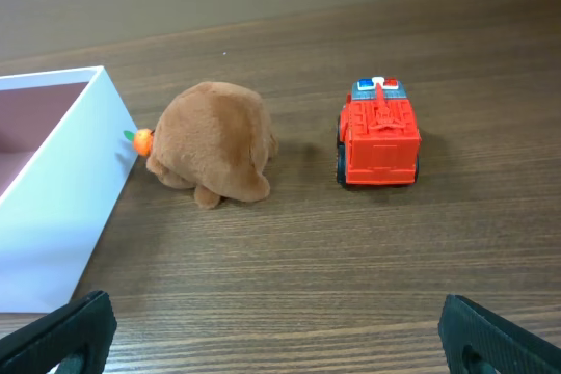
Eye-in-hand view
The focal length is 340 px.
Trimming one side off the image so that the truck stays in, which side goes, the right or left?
left
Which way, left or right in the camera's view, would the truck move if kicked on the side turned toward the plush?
right
